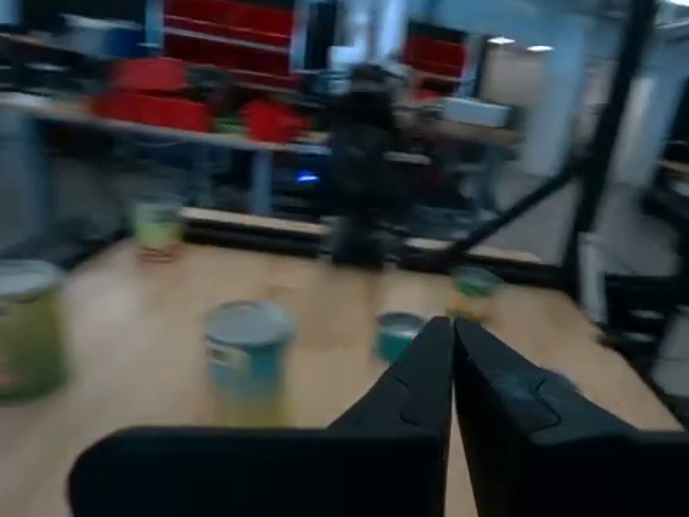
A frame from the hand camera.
Q: What's the distance from the claw tips to the can seen at (7, 289)?
A: 0.396 m
